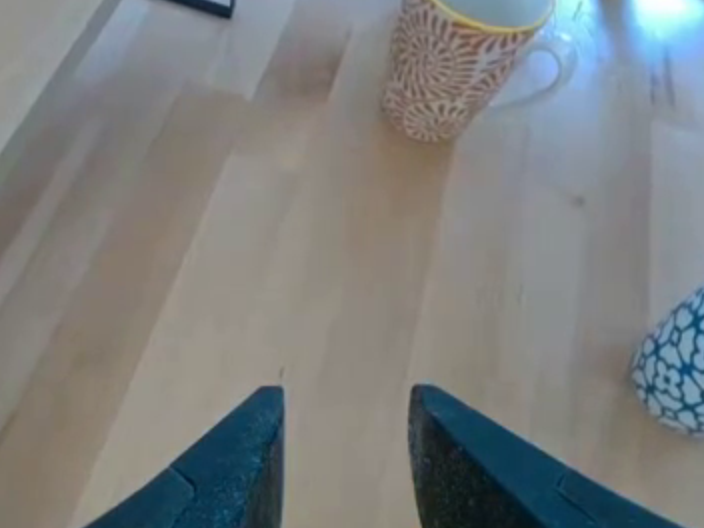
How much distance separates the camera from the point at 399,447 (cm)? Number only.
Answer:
34.5
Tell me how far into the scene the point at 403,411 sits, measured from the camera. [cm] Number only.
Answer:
35.6
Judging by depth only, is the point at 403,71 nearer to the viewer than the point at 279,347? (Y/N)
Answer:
N
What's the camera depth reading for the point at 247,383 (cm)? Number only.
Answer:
34.3
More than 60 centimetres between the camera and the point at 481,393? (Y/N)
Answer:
N
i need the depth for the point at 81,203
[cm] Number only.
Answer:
37.3
